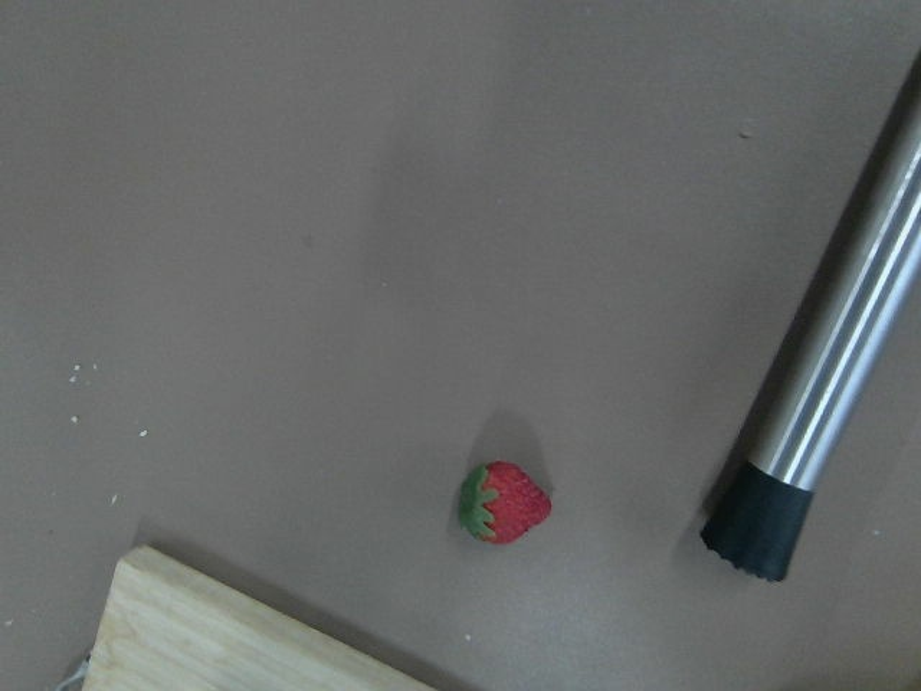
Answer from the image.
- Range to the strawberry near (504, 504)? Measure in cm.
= 25.3
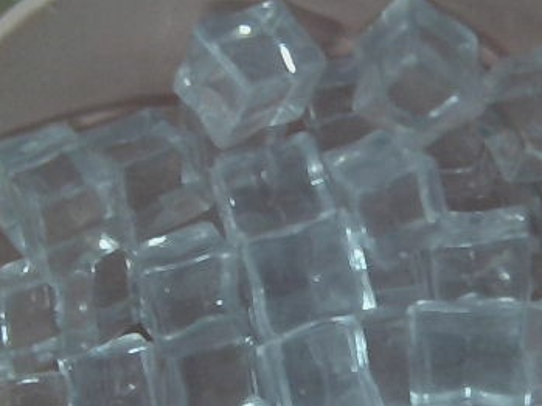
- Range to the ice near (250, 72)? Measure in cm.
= 15.4
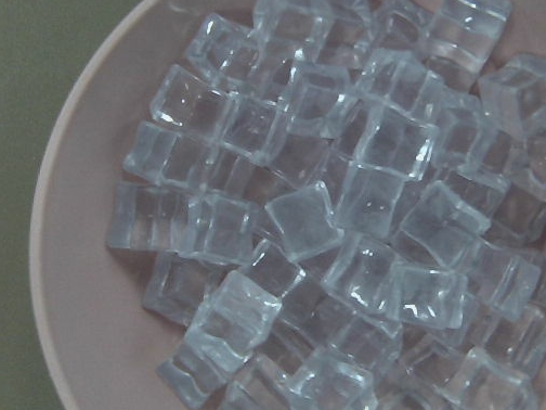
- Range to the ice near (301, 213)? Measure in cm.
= 18.3
